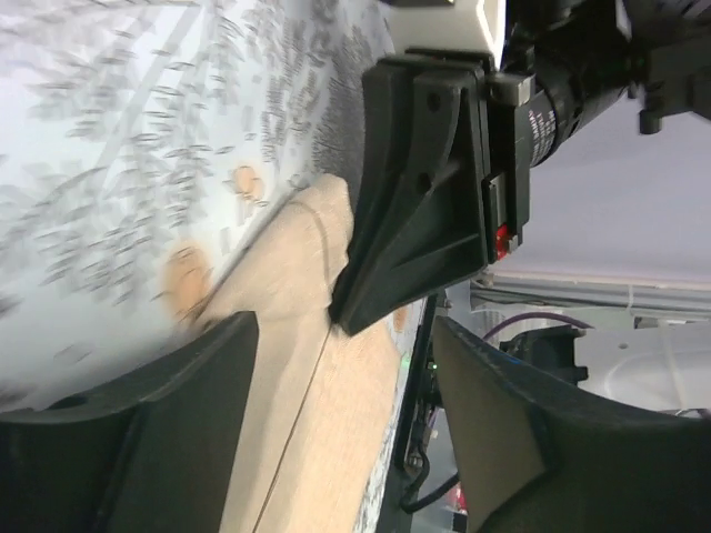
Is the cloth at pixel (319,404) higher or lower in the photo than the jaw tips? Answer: The cloth at pixel (319,404) is lower in the photo.
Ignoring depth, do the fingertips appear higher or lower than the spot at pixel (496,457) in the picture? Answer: The fingertips are higher in the picture.
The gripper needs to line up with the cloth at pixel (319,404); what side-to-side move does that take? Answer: Around 1.1 cm left.
